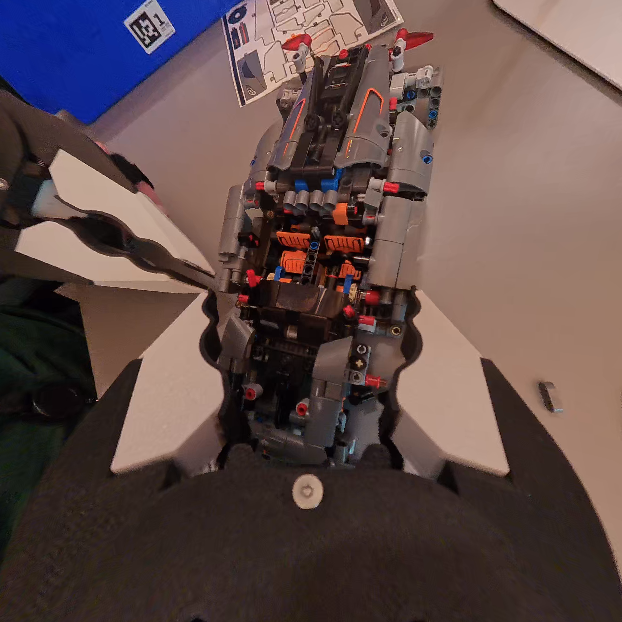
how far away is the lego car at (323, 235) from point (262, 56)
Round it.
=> Roughly 24 cm
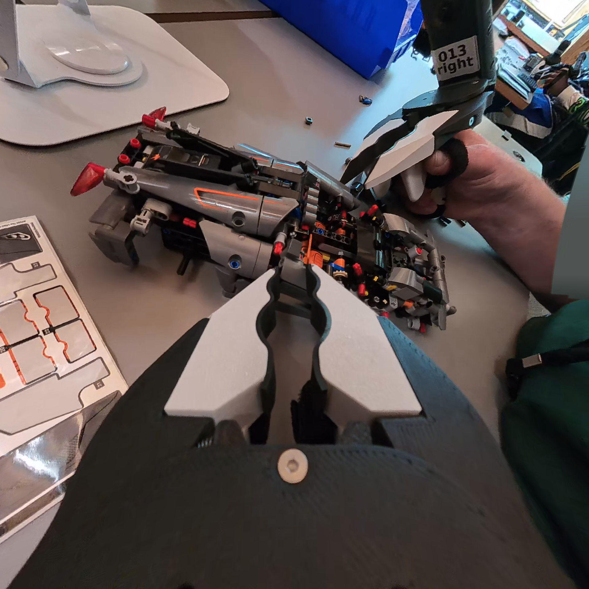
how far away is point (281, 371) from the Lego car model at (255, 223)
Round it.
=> Roughly 10 cm
